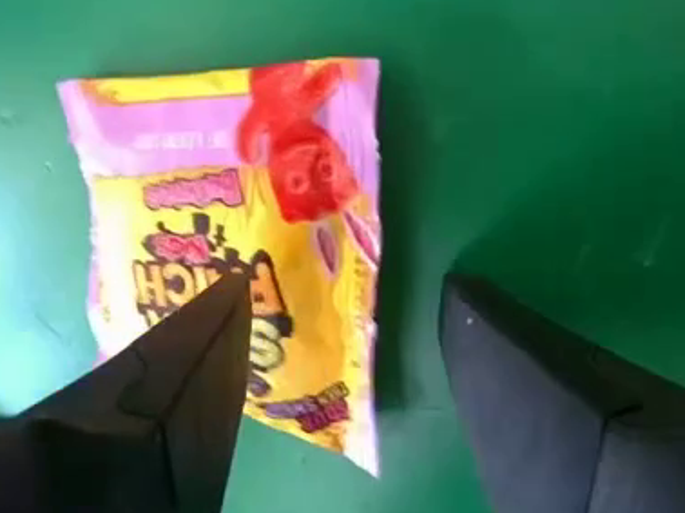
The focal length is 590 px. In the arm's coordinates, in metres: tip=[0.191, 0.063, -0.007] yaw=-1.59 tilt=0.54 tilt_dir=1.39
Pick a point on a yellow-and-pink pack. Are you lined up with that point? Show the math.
Yellow-and-pink pack: at (234, 260)
Spot straight below the gripper: (353, 301)
Offset right in the image ≈ -0.020 m
Offset up in the image ≈ 0.008 m
Image right, in the arm's axes = (cos(yaw), sin(yaw)) = (cos(-1.59), sin(-1.59)) = (-0.019, -1.000)
Image up, in the arm's axes = (-sin(yaw), cos(yaw)) = (1.000, -0.019)
Move = offset right × image right + offset up × image up = -0.020 × (-0.019, -1.000) + 0.008 × (1.000, -0.019) = (0.008, 0.020) m
Target = tip + move = (0.191, 0.063) + (0.008, 0.020) = (0.199, 0.083) m
Length of the move = √(0.008² + 0.020²) = 0.022 m
Lined up (within 0.02 m)? 0.022 ≥ 0.02, so no
